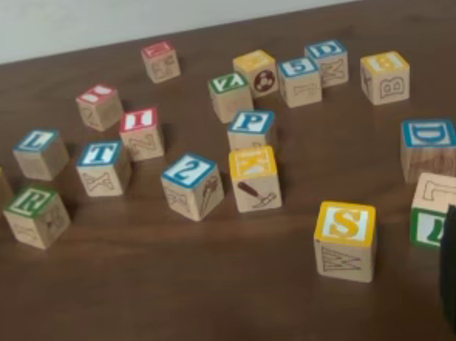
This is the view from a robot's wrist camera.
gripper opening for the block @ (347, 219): 3.1 centimetres
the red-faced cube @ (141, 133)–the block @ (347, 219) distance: 18.0 centimetres
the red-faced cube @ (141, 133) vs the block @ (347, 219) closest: The block
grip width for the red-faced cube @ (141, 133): 3.1 centimetres
